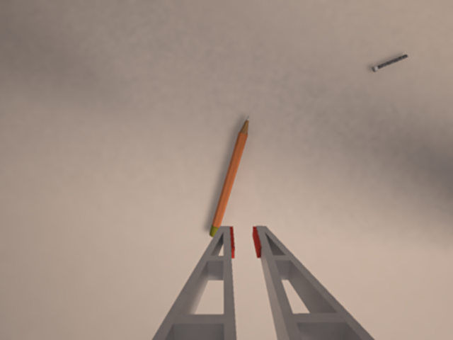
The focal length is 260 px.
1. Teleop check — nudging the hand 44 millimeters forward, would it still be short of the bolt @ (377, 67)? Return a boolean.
True
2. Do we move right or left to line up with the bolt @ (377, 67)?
Right.
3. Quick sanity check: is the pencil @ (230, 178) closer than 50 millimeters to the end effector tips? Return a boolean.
False
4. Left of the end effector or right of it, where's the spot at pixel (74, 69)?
Left.
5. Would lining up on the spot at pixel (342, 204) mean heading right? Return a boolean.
True
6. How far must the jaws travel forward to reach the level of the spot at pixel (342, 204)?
Around 11.6 centimeters.
